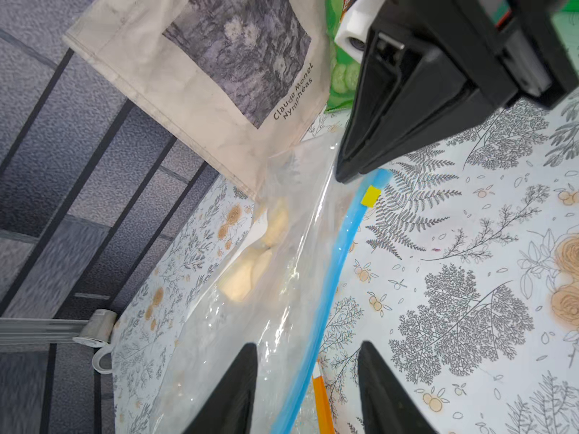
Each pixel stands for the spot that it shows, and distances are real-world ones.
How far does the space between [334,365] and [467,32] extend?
1.013ft

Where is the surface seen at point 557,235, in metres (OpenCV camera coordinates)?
(0.242, 0.016, 0.206)

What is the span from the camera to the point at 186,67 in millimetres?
313

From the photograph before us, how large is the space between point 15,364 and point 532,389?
84.9 centimetres

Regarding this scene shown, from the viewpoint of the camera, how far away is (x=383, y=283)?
285 millimetres

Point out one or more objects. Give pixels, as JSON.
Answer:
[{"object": "blue zip strip", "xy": [332, 277]}, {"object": "zip-top bag", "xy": [291, 263]}, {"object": "yellow slider", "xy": [371, 196]}]

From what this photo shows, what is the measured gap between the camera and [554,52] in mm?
83

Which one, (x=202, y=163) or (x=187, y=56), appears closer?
(x=187, y=56)

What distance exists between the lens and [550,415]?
17.8 cm

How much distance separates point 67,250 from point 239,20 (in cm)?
56.4

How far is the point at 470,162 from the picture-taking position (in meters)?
0.268

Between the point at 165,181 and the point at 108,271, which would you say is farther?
the point at 108,271

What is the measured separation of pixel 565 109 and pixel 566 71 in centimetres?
22.6

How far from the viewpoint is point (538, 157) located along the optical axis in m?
0.231

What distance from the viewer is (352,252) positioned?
1.055ft

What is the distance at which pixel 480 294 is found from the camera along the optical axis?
227mm

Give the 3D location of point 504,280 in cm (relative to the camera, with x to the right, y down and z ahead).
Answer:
(20.4, 5.6, 21.9)

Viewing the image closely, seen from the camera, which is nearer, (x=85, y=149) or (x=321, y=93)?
(x=321, y=93)
